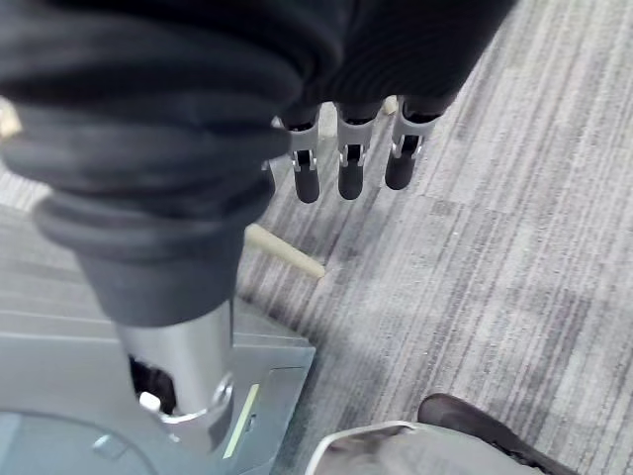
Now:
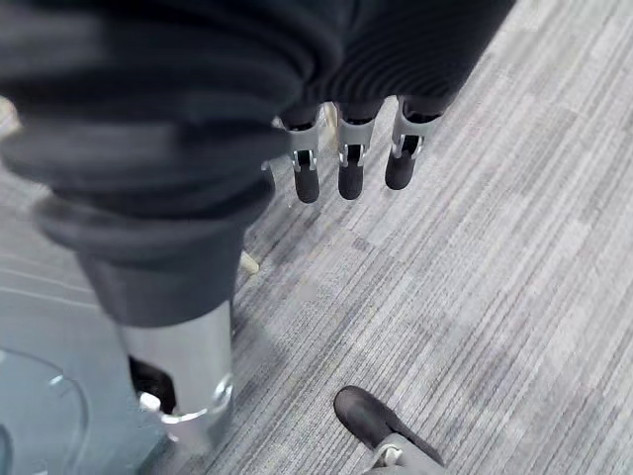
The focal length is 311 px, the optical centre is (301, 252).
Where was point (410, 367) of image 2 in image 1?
[571, 354]
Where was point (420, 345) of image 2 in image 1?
[577, 320]
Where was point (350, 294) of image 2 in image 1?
[447, 273]
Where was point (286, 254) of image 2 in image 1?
[351, 247]
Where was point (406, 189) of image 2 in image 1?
[486, 121]
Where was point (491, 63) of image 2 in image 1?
out of view
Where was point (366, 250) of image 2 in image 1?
[452, 213]
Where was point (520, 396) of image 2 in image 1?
out of view
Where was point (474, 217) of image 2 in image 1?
[600, 122]
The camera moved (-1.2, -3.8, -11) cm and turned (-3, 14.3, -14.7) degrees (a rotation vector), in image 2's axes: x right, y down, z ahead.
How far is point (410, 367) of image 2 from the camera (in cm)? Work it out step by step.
In image 1: (571, 354)
Lens distortion: small
Without the rotation = (571, 354) rotated by (3, -14.3, 14.7) degrees = (429, 368)
Shift in x = 429 - 410 = 19 px
Pixels from centre = 429 - 301 = 128 px
Depth = (focal length * move right - pixels from centre * move ahead) / shift = (311 * (-1.2) - 128 * (-11)) / 19 = (-373.2 - (-1408)) / 19 = 1034.8 / 19 = 54.5 cm
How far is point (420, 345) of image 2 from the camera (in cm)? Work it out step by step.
In image 1: (577, 320)
Lens distortion: small
Without the rotation = (577, 320) rotated by (3, -14.3, 14.7) degrees = (441, 342)
Shift in x = 441 - 420 = 21 px
Pixels from centre = 441 - 301 = 140 px
Depth = (focal length * move right - pixels from centre * move ahead) / shift = (311 * (-1.2) - 140 * (-11)) / 21 = (-373.2 - (-1540)) / 21 = 1166.8 / 21 = 55.6 cm
